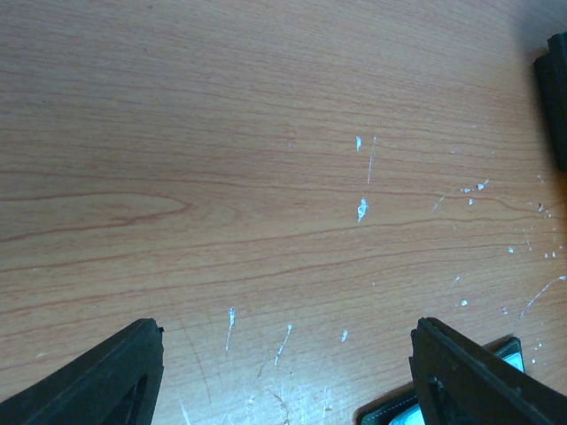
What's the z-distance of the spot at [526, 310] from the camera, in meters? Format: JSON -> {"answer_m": 0.272}
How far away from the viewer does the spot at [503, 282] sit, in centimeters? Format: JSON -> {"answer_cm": 26.0}
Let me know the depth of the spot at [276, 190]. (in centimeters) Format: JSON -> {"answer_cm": 17.5}
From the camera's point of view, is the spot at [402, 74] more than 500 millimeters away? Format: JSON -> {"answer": false}
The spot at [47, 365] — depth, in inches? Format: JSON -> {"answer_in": 5.0}
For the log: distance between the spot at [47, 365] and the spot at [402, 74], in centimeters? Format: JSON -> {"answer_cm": 23.9}
